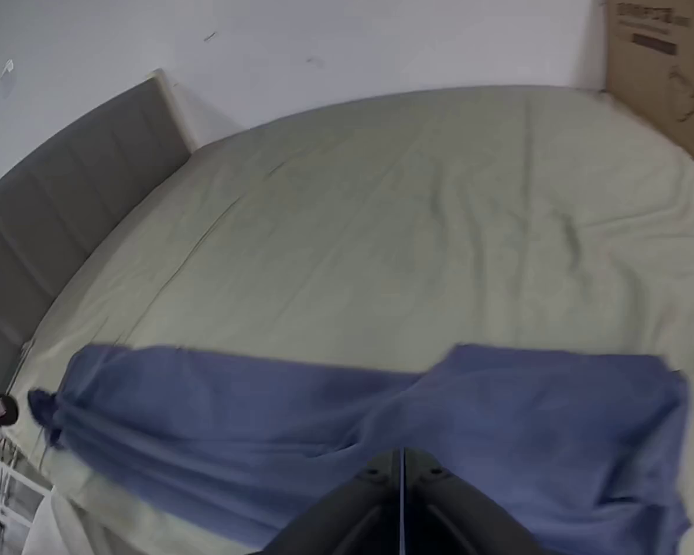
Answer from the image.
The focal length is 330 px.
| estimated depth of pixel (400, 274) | 33.6 centimeters |
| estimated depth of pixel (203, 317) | 38.3 centimeters |
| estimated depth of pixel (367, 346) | 28.2 centimeters |
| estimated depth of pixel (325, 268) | 37.8 centimeters |
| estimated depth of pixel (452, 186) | 43.7 centimeters |
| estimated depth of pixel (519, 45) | 77.8 centimeters |
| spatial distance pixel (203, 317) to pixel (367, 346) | 21.8 centimeters |
